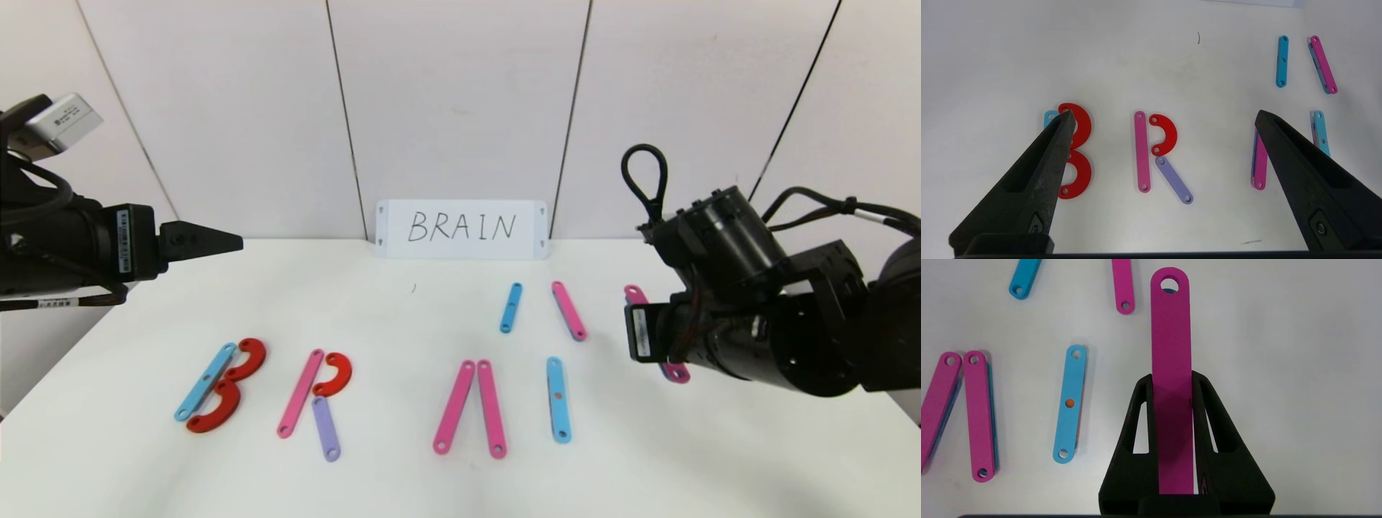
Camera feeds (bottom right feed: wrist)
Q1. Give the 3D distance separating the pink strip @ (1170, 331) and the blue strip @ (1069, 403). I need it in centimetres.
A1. Around 15.5cm

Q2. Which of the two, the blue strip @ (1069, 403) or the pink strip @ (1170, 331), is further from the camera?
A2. The blue strip

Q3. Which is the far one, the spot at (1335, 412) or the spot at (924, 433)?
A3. The spot at (1335, 412)

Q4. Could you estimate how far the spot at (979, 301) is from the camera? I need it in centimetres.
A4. Around 24.6cm

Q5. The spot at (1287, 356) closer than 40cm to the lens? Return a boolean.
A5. True

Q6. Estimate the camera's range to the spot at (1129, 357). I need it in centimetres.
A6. Around 25.6cm

